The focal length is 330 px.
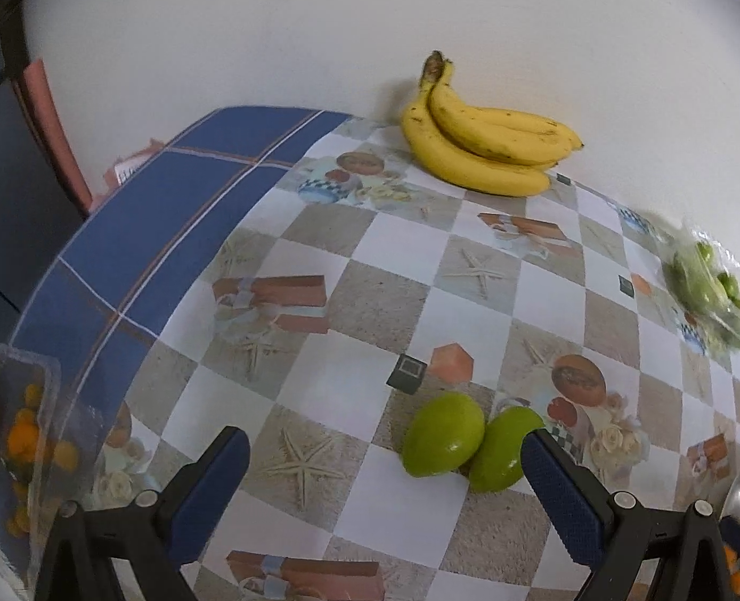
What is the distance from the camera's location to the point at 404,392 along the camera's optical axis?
20.3 centimetres

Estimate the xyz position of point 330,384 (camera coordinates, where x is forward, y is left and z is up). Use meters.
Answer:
(0.205, 0.026, -0.054)

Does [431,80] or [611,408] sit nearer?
[611,408]

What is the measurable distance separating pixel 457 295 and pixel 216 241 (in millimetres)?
217

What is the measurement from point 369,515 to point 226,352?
0.145 metres

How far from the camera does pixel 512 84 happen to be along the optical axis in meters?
0.304

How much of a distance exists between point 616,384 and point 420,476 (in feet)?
0.586

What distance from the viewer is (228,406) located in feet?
0.639

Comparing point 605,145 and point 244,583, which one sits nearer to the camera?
point 244,583

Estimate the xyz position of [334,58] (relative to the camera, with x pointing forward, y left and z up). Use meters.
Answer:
(0.358, 0.051, 0.334)

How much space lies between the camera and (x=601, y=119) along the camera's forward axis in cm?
28.0

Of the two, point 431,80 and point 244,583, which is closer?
point 244,583

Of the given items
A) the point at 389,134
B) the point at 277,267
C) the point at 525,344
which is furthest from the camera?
the point at 389,134

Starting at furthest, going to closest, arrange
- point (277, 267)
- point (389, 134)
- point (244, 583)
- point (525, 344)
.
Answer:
point (389, 134) > point (277, 267) > point (525, 344) > point (244, 583)

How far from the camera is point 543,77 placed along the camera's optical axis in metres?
0.280

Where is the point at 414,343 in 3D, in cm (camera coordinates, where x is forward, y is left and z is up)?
(22.2, -3.1, -2.9)

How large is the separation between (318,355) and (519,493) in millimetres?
162

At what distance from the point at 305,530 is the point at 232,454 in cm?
10.7

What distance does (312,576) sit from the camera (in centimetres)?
13.7

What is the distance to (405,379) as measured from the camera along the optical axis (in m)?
0.208

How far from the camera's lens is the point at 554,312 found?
237 mm

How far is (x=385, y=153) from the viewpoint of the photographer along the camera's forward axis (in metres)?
0.352

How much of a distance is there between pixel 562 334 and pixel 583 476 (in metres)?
0.186
